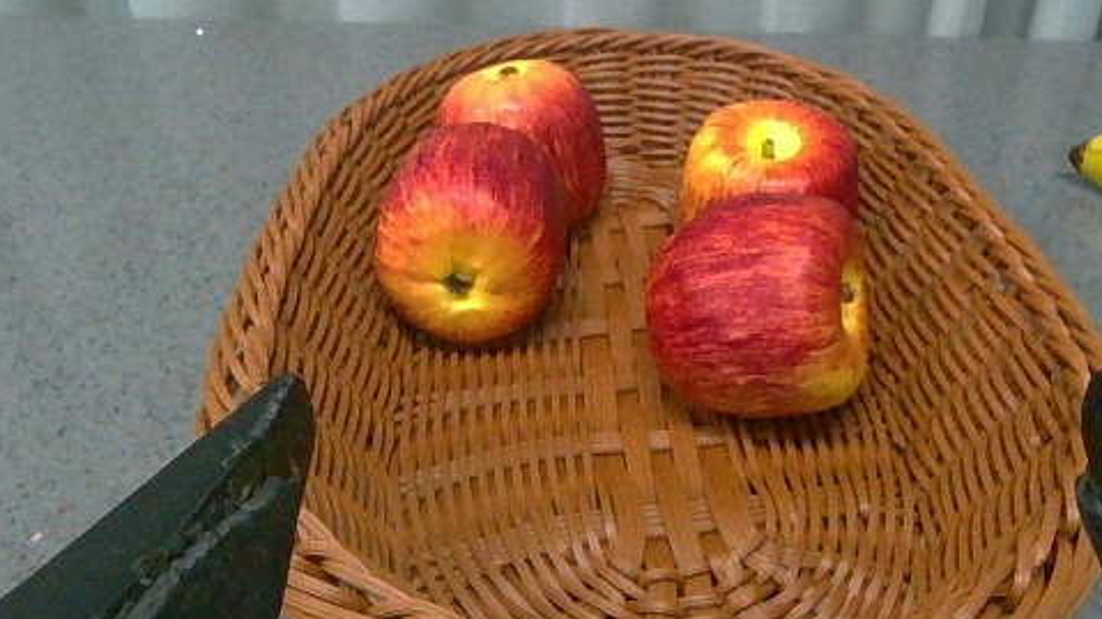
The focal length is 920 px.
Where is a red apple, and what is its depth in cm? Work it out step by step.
Pixel: (532, 95)
Opposite edges: (473, 73), (604, 174)
Size in pixels = sqrt((604 - 473)^2 + (174 - 73)^2) = 165 px
Real size ≈ 6.7 cm
Distance from the camera = focal length * real size / size in pixels = 920 * 6.7 / 165 = 37.4 cm
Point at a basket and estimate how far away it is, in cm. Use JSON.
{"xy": [541, 548], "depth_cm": 24.7}
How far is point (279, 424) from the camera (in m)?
0.089
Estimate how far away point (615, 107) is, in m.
0.439
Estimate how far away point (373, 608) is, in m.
0.170
